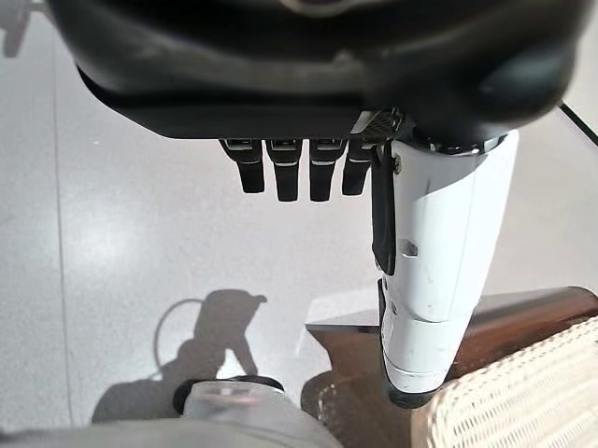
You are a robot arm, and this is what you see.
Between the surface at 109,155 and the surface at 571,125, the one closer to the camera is the surface at 109,155.
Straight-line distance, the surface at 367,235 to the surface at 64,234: 58 cm.
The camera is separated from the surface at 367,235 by 68 cm.
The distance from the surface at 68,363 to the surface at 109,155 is 38 cm.
